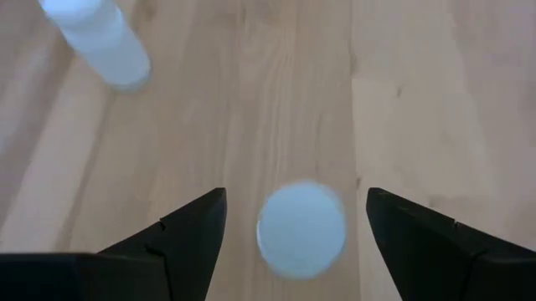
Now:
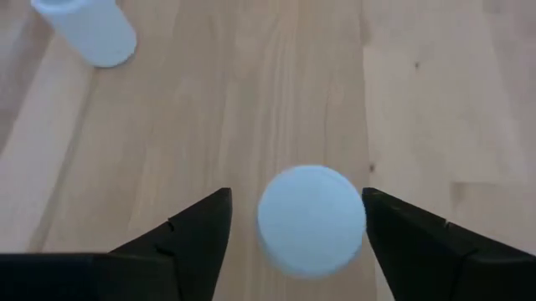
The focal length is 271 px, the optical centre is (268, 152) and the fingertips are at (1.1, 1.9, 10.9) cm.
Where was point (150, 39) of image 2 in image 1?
[162, 65]
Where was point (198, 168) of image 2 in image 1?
[204, 182]
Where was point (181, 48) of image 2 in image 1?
[190, 75]
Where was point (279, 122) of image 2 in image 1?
[276, 142]
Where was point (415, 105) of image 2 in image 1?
[397, 128]
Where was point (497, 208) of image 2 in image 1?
[467, 220]
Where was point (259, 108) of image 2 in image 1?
[259, 130]
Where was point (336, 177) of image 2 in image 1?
[326, 191]
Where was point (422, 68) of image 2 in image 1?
[403, 95]
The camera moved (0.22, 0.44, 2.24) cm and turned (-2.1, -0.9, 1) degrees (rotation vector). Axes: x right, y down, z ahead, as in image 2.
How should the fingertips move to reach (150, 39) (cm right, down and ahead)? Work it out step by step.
In image 1: (162, 65)
Lens distortion: small
With the camera's turn undone = (162, 65) rotated by (2.1, 0.9, -1) degrees = (164, 56)
Disparity in y = 56 - 39 = 17 px
Pixels from centre = 56 - 152 = -96 px
Depth = (focal length * move down - pixels from centre * move ahead) / disparity = (271 * 0.44 - (-96) * 2.24) / 17 = (119.24 - (-215.04)) / 17 = 334.28 / 17 = 19.7 cm
Right of the camera ≈ -8.7 cm
Down from the camera ≈ -8.2 cm
Offset = (right, down, depth) - fingertips = (-8.7, -8.2, 19.7) - (1.1, 1.9, 10.9) = (-9.8, -10.1, 8.8) cm
If I closed now, would that point be between the fingertips? no
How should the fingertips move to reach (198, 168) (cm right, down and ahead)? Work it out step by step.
In image 1: (204, 182)
Lens distortion: small
With the camera's turn undone = (204, 182) rotated by (2.1, 0.9, -1) degrees = (209, 173)
Disparity in x = 209 - 198 = 11 px
Pixels from centre = 209 - 268 = -59 px
Depth = (focal length * move right - pixels from centre * move ahead) / disparity = (271 * 0.22 - (-59) * 2.24) / 11 = (59.62 - (-132.16)) / 11 = 191.78 / 11 = 17.4 cm
Right of the camera = (x - centre x) * depth / focal length = (198 - 268) * 17.4 / 271 = -4.5 cm
Down from the camera = (y - centre y) * depth / focal length = (168 - 152) * 17.4 / 271 = 1.0 cm
Offset = (right, down, depth) - fingertips = (-4.5, 1.0, 17.4) - (1.1, 1.9, 10.9) = (-5.6, -0.9, 6.5) cm
If I closed now, would that point be between the fingertips? no
